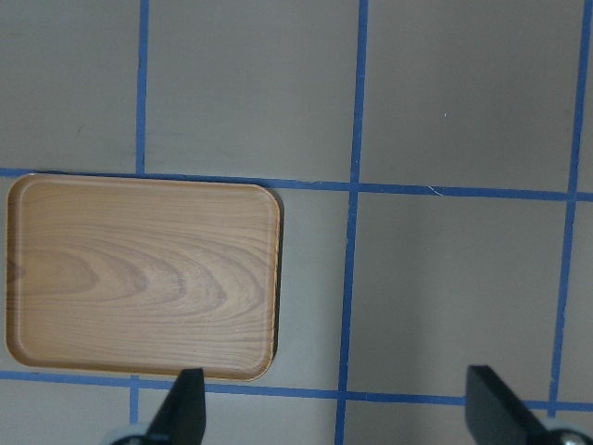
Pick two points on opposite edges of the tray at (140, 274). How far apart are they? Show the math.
Real size: about 22.5 cm
Edge pixels: (136, 372), (146, 180)
Apparent size = sqrt((146 - 136)^2 + (372 - 180)^2) = 192 px
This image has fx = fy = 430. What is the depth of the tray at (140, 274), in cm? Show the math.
Distance = focal length * real size / apparent size = 430 * 22.5 / 192 = 50.4 cm
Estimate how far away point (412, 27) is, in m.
0.476
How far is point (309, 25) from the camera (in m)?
0.479
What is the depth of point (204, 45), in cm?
48.3
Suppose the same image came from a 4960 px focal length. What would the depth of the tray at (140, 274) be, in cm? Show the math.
Distance = focal length * real size / apparent size = 4960 * 22.5 / 192 = 581.2 cm
